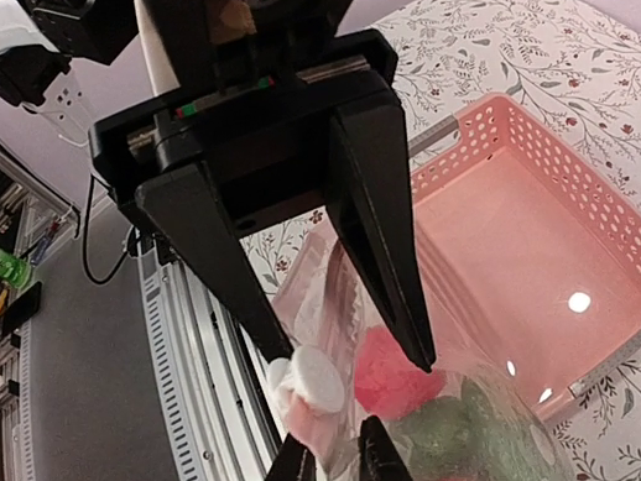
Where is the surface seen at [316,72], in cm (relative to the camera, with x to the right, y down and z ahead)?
(-0.2, -5.3, 12.5)

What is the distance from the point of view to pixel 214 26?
0.07 metres

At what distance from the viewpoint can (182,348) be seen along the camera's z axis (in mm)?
527

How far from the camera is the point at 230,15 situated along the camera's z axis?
0.07m

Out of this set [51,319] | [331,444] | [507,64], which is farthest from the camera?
[51,319]

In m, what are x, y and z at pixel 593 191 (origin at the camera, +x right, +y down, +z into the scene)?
(0.253, -0.043, 0.333)

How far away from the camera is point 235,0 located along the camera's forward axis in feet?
0.22

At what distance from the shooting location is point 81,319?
2.143 feet

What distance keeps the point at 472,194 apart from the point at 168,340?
433mm

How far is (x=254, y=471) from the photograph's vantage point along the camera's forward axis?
403 millimetres

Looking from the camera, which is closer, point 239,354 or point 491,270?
point 491,270

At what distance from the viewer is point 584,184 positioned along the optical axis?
34.2 cm

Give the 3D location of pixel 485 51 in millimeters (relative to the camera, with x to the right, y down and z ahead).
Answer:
(254, -289, 569)

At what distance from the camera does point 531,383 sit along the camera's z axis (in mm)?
334

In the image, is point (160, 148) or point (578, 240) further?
point (578, 240)

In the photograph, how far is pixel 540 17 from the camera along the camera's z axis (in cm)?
55.9

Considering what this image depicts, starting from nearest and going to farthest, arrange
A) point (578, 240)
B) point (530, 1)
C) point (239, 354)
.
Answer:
point (578, 240) < point (239, 354) < point (530, 1)

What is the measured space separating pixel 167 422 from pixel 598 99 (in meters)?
0.69

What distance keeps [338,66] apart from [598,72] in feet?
1.75

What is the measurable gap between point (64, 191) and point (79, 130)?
0.42 m

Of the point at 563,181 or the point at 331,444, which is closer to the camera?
the point at 331,444

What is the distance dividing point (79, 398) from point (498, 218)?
65.1 cm

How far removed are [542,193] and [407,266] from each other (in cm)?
38.0
